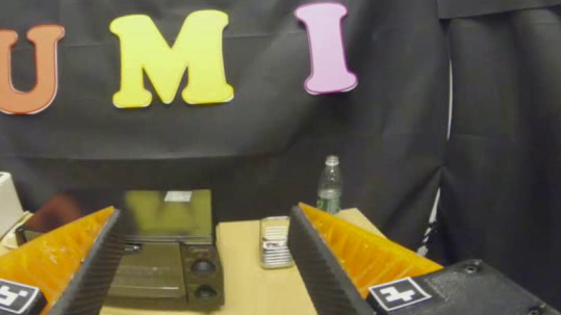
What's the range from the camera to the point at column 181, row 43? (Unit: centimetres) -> 87.2 centimetres.
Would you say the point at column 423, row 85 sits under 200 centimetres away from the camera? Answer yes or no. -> Yes.
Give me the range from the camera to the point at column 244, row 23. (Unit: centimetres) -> 89.7 centimetres.
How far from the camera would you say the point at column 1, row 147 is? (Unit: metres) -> 0.762 metres.
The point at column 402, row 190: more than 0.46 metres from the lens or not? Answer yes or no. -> Yes.
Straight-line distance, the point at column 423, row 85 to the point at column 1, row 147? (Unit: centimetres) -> 138.3 centimetres.
